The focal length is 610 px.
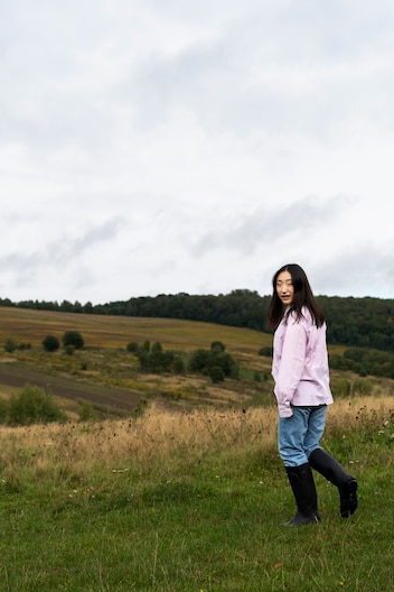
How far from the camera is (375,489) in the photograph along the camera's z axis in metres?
6.75

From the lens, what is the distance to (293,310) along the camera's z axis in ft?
19.0

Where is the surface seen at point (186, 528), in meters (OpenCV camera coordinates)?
(-0.10, 2.28, 6.02)

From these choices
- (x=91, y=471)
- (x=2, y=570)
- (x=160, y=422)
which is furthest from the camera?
(x=160, y=422)

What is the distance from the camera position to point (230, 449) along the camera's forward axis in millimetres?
9341

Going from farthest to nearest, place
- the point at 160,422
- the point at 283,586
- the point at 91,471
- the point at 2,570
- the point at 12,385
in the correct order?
the point at 12,385, the point at 160,422, the point at 91,471, the point at 2,570, the point at 283,586

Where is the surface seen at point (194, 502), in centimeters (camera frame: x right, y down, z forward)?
(-3, 238, 708)

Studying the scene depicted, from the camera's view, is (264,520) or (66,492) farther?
(66,492)

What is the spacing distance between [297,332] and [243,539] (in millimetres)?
1890

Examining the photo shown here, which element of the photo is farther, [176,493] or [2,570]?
[176,493]

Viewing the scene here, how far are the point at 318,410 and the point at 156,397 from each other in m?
51.9

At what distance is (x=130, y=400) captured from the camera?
5496cm

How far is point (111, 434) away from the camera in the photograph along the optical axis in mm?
11462

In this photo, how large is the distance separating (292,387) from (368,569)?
5.54ft

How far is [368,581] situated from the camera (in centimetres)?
409

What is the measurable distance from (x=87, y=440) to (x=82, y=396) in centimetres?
4456

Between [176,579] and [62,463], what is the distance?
4993 mm

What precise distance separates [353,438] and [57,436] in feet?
19.5

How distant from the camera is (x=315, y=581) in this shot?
4.13 m

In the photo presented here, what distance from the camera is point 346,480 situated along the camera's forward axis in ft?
18.5

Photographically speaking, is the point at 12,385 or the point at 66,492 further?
the point at 12,385

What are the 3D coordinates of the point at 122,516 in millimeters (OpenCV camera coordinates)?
(-817, 2420, 6773)

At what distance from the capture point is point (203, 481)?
7892 mm
